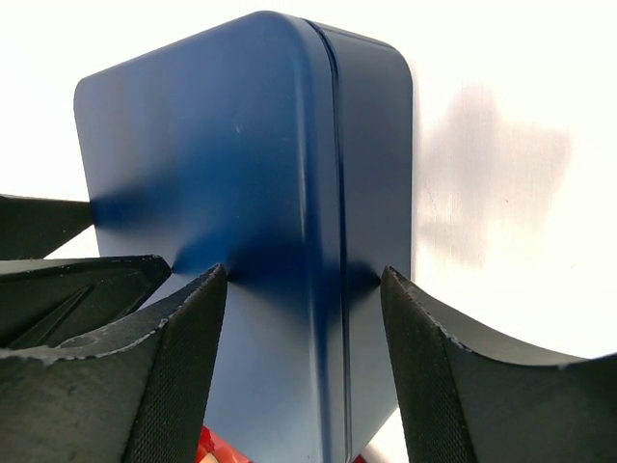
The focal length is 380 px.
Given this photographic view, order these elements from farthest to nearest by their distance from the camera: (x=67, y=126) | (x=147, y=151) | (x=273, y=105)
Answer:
(x=67, y=126)
(x=147, y=151)
(x=273, y=105)

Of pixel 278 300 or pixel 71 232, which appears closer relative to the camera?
pixel 278 300

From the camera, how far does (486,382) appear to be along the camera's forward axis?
64mm

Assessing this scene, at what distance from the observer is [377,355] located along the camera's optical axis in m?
0.154

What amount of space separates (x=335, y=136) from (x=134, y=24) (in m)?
0.237

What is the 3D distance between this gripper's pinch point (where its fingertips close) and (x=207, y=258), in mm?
41

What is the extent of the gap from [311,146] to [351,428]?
108 millimetres

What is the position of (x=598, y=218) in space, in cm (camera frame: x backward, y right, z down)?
(-12.3, 9.5, -0.4)

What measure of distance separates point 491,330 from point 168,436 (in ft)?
0.263

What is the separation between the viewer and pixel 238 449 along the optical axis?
6.98 inches

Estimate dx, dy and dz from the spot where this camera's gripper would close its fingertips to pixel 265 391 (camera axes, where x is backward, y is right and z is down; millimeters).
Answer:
(-2, -15, 47)

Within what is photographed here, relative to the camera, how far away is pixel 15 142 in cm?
53.4

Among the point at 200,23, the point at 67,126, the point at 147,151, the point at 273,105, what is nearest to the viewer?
the point at 273,105

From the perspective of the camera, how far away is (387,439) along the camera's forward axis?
0.203 meters

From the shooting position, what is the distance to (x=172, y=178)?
0.161m

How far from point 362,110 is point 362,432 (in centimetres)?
12.5

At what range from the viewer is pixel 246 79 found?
0.122 metres

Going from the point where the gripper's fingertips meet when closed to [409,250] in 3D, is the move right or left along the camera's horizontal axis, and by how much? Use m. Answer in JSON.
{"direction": "right", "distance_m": 0.046}

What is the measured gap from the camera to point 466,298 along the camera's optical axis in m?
0.158

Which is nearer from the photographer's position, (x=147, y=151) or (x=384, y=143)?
(x=384, y=143)

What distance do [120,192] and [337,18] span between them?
137 mm

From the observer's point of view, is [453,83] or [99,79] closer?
[453,83]

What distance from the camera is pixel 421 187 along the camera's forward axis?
0.523ft

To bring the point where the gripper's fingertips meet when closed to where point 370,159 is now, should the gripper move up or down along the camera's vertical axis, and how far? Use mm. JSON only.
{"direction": "up", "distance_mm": 43}

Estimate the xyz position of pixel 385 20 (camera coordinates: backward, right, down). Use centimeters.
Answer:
(-15.4, 3.1, -8.6)

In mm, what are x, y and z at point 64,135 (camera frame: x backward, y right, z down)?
(-405, -266, -104)

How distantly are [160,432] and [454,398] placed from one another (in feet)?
0.212
